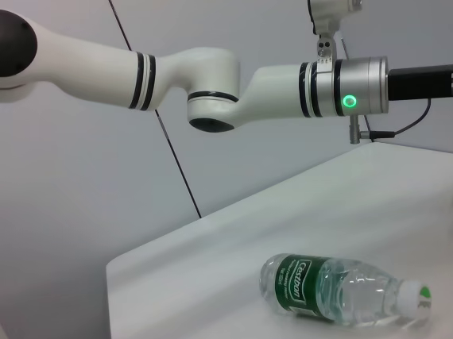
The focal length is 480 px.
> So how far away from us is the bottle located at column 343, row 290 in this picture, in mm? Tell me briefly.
The bottle located at column 343, row 290 appears at a camera distance of 454mm.
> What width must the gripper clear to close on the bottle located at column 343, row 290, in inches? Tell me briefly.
The width across the bottle located at column 343, row 290 works out to 2.4in.
